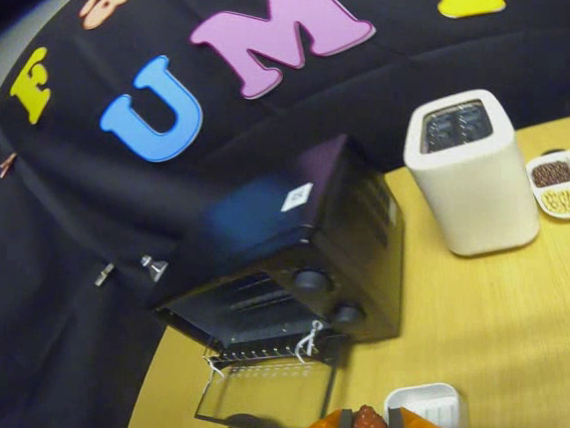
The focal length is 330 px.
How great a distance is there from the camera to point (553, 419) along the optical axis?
13.8 centimetres

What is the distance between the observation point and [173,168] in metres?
0.959

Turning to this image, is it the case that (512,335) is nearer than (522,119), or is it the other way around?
(512,335)

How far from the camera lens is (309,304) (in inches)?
12.42

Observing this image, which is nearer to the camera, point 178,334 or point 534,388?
point 534,388

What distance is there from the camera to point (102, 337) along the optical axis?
3.538ft

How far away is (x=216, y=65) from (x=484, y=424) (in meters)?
0.915

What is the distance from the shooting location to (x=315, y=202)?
311 mm

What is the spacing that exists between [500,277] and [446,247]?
102 millimetres

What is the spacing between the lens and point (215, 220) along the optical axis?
48.5cm

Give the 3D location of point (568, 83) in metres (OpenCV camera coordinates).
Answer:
(0.605, -0.416, 0.495)

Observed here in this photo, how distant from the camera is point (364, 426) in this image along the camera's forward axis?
9.7 centimetres

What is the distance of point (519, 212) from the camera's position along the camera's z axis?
0.283 metres

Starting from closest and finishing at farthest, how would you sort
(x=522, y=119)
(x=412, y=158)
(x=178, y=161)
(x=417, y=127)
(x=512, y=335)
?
(x=512, y=335) → (x=412, y=158) → (x=417, y=127) → (x=522, y=119) → (x=178, y=161)

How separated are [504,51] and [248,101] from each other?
60.8 centimetres

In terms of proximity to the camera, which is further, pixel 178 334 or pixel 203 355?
pixel 178 334

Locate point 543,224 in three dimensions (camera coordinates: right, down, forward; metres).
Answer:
(0.307, -0.001, 0.306)

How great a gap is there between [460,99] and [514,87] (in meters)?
0.325

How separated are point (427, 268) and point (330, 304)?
16.3 cm

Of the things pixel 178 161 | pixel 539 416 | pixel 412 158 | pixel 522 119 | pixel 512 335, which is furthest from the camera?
pixel 178 161

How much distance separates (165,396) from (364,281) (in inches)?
24.12

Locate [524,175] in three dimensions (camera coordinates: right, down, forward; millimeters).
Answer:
(235, -60, 267)

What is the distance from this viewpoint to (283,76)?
0.722 m
